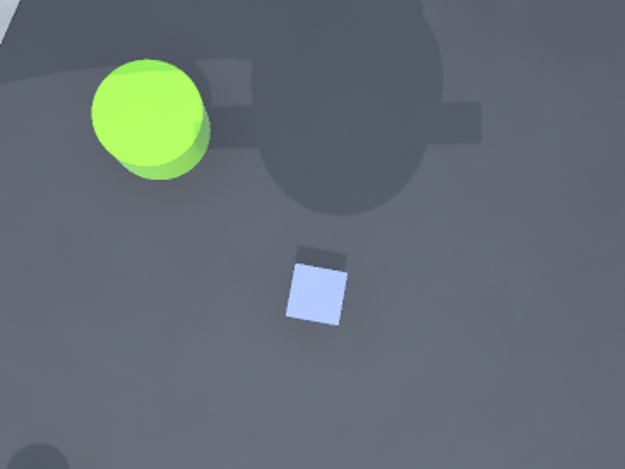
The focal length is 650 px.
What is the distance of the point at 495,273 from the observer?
1.195 ft

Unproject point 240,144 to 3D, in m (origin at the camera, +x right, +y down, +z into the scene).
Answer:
(-0.040, -0.051, 0.368)

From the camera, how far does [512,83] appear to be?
380 mm

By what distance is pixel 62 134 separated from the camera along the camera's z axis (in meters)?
0.364

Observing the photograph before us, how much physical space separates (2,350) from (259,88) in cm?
20.1

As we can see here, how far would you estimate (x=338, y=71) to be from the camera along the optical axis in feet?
1.233

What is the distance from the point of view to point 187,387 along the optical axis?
0.349 metres

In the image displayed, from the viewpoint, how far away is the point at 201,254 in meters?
0.358

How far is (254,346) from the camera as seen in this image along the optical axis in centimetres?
35.3

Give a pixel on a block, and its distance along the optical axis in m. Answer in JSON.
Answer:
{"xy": [315, 295], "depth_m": 0.331}

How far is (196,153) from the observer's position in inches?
13.72

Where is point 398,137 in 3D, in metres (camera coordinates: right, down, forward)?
(0.049, -0.055, 0.372)
